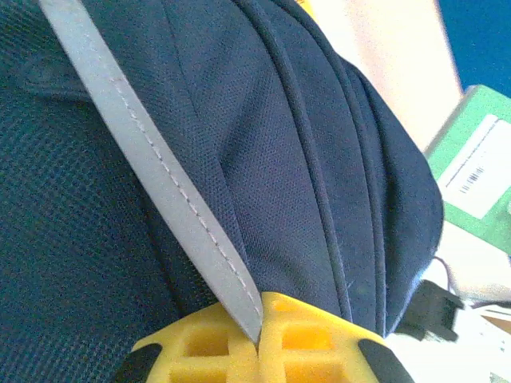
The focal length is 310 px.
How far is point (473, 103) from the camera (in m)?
0.212
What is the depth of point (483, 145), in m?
0.218
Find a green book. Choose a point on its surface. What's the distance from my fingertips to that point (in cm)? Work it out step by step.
Where the fingertips would meet: at (261, 306), depth ≈ 9.3 cm
Green book: at (469, 155), depth ≈ 22.2 cm
Ahead = object depth - fingertip depth = 22.2 - 9.3 = 12.9 cm
Right of the fingertips ≈ 15.0 cm
Down from the fingertips ≈ -5.9 cm
Total distance = sqrt(ahead^2 + right^2 + down^2) = sqrt(12.9^2 + 15.0^2 + (-5.9)^2) = 20.6 cm
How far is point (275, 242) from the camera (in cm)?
9.6
